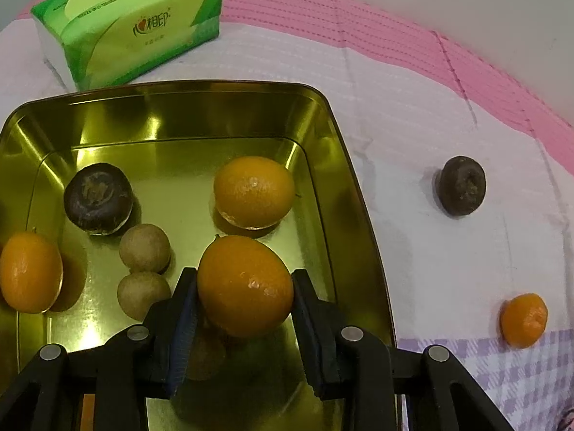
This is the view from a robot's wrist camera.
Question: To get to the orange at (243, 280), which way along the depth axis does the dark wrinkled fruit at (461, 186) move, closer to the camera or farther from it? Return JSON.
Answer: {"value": "closer"}

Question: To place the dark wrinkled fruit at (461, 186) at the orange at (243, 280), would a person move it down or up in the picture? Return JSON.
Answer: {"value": "down"}

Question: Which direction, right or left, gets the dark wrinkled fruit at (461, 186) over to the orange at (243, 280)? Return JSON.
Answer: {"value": "left"}

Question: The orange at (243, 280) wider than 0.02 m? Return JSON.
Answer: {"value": true}

